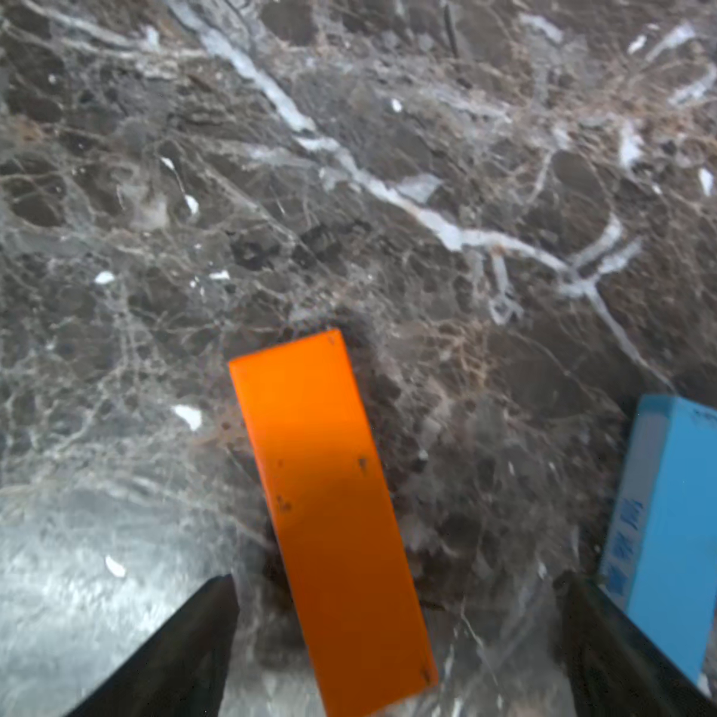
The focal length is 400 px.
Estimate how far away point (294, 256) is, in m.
0.12
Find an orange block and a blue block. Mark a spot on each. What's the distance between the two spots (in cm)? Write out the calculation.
Orange block: pixel (306, 419), depth: about 10.1 cm
Blue block: pixel (660, 569), depth: about 11.3 cm
Difference across the image: about 10.5 cm
Depth difference = 11.3 - 10.1 = 1.2 cm
Straight-line distance = sqrt(difference across the image^2 + depth difference^2) = sqrt(10.5^2 + 1.2^2) = 10.6 cm
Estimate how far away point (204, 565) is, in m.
0.11
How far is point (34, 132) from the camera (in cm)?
10.6
